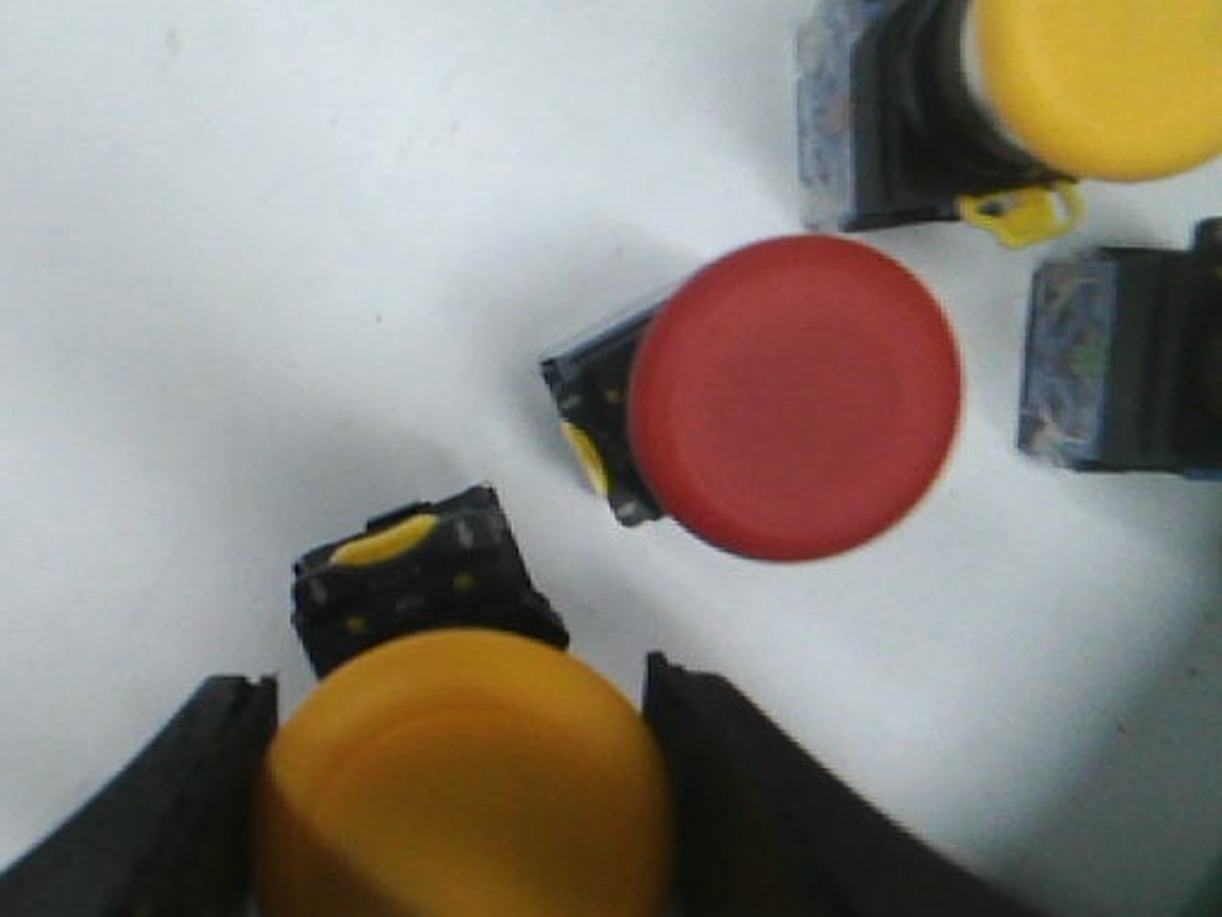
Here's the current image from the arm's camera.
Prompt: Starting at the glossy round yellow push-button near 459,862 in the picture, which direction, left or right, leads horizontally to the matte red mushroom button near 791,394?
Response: right

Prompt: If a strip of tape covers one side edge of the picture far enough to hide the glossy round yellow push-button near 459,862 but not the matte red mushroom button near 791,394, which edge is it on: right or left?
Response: left

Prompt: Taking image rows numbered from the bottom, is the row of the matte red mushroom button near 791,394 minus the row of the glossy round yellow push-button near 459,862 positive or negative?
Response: positive

